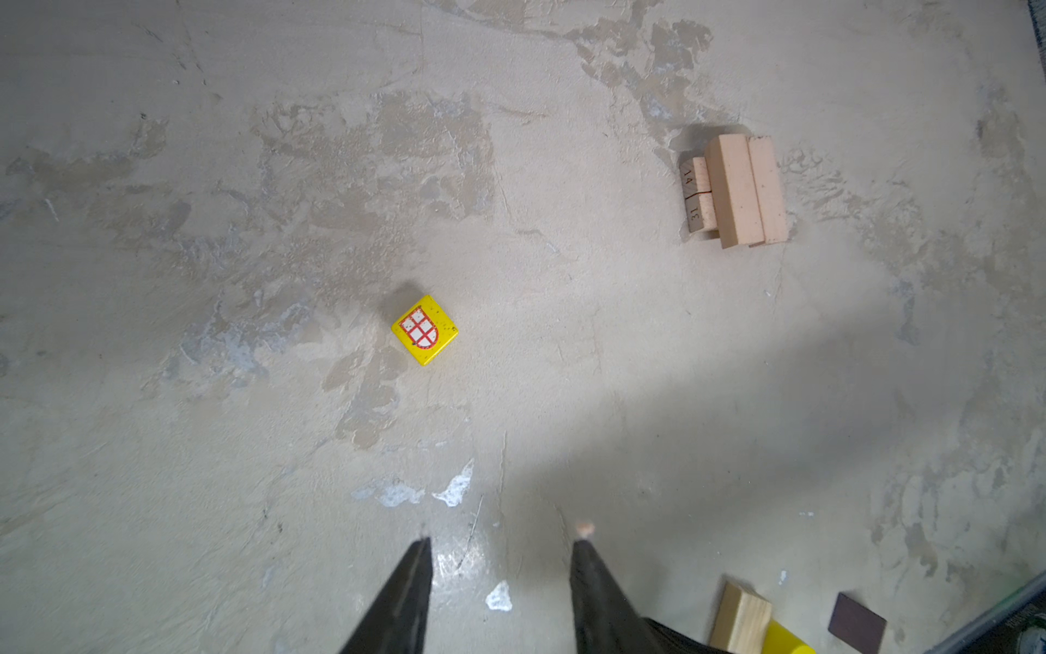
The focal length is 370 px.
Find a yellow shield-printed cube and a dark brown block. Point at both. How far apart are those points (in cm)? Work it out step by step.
Yellow shield-printed cube: pixel (423, 328), depth ≈ 21.2 cm
Dark brown block: pixel (855, 625), depth ≈ 28.6 cm
Gap in the image plane ≈ 38.9 cm
Depth gap = 28.6 − 21.2 = 7.4 cm
Straight-line distance = √(gap in the image plane² + depth gap²) = √(38.9² + 7.4²) = 39.6 cm
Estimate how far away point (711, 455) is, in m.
0.275
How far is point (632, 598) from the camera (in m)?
0.252
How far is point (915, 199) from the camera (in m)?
0.352
